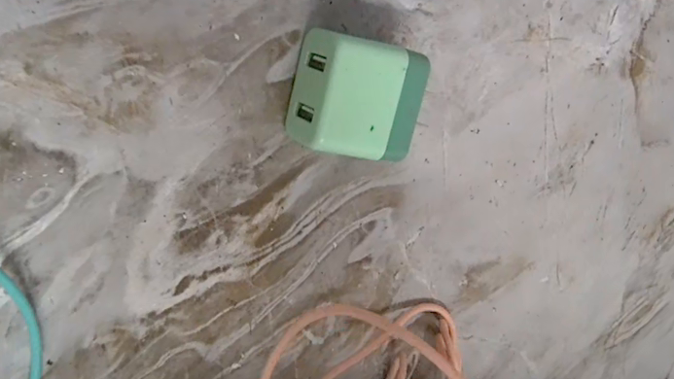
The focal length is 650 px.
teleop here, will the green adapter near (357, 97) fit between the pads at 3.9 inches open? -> yes
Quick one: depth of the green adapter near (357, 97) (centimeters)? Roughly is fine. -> about 24 centimeters
